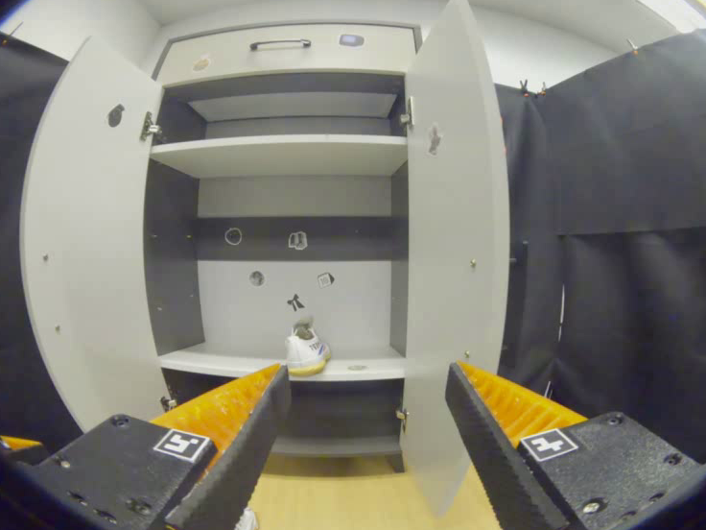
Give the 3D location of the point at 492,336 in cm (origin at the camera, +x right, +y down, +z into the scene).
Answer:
(11.8, 7.1, 23.7)

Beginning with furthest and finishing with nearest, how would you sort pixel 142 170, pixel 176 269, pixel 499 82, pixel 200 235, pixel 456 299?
pixel 499 82, pixel 200 235, pixel 176 269, pixel 142 170, pixel 456 299

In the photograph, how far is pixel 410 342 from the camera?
1.556 ft

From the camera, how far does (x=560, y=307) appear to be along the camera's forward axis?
1034 mm

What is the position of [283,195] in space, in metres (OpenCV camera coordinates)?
(-0.175, -0.196, 0.738)

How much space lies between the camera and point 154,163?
1.576ft

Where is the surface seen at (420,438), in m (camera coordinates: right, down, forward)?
(0.101, 0.305, 0.396)

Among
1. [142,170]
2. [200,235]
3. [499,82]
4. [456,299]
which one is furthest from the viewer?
[499,82]

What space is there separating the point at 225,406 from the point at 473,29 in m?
0.406

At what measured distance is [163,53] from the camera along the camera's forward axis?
0.403m

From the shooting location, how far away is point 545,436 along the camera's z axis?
0.066 meters

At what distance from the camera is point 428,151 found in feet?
1.243

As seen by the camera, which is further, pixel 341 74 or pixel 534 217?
pixel 534 217

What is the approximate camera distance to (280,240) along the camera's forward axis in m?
0.744

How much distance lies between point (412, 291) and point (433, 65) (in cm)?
37.8

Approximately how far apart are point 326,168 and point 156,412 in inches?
26.74

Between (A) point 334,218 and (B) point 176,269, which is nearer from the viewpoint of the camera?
(B) point 176,269

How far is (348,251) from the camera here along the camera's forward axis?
0.756m

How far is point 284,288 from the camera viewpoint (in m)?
0.753

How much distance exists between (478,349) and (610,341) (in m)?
0.945

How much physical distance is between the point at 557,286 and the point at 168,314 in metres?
1.294

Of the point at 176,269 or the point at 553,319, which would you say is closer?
the point at 176,269

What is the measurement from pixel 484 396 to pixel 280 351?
26.95 inches
